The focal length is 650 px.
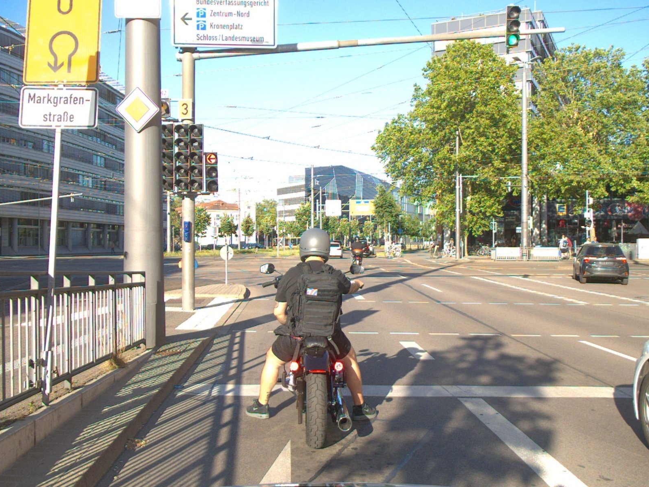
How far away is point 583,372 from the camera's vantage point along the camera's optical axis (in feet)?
26.3

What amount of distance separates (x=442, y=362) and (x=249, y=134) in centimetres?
2370

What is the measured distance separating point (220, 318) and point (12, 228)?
72285 mm

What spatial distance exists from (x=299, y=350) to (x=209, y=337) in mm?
4767

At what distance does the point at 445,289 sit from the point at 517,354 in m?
12.0

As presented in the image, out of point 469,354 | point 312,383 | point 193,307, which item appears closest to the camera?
point 312,383

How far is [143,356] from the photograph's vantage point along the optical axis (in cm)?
775

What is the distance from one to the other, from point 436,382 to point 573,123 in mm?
71016

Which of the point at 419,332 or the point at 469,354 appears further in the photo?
the point at 419,332

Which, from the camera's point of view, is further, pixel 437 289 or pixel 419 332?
pixel 437 289

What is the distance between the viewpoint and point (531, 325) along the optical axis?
1249 cm

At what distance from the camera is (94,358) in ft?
19.4

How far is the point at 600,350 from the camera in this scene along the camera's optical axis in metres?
9.65

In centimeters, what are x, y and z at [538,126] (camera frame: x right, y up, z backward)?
(2083, 1087, -6433)

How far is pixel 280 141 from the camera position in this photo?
27.7m

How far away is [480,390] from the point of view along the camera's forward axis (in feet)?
23.0

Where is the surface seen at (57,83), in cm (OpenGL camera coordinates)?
(-221, 126, -536)

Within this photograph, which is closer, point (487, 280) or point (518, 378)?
point (518, 378)

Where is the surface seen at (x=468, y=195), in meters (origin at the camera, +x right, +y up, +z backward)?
(14.55, 4.64, -66.58)

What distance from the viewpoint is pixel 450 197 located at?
66287mm

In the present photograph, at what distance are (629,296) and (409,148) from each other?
46.7 m

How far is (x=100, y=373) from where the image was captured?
6.23m

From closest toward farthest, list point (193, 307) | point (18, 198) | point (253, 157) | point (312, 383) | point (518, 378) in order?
point (312, 383) < point (518, 378) < point (193, 307) < point (253, 157) < point (18, 198)
